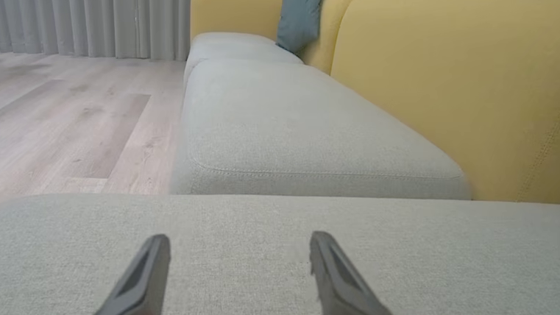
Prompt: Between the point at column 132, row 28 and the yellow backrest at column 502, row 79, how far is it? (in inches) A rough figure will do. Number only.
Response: 135

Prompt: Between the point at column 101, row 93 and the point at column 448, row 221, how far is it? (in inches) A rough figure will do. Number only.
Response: 90

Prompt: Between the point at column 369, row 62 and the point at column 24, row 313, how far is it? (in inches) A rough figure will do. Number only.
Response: 49

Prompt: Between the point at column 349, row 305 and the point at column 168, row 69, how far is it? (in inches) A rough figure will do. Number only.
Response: 132

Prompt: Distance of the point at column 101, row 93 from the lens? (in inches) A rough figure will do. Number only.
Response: 88

